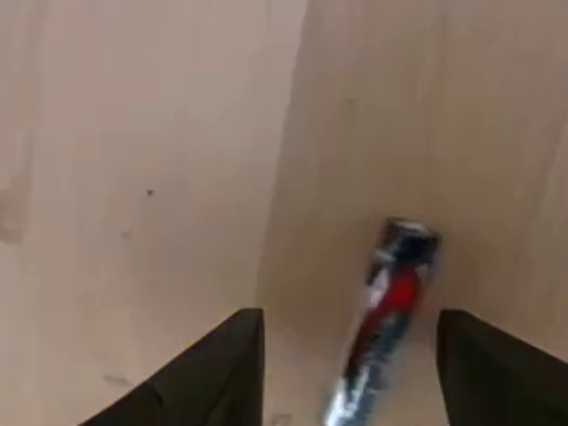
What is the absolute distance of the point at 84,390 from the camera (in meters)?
0.125

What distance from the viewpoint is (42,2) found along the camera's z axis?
0.363ft

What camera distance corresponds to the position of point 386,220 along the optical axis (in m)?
0.110

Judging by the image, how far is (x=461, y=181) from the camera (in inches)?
4.20

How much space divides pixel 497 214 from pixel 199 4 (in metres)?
0.066

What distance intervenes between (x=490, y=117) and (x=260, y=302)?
0.181 feet

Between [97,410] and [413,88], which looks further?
[97,410]

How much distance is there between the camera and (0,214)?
12.0 centimetres

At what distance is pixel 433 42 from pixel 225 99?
0.038 m

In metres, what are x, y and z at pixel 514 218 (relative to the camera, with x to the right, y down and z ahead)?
(0.042, 0.001, 0.107)

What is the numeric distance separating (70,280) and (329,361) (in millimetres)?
55

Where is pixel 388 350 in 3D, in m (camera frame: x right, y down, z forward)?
(0.020, 0.026, 0.111)

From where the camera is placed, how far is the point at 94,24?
0.110 metres

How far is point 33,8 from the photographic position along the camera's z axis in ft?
0.364

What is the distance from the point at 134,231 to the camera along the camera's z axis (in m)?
0.117
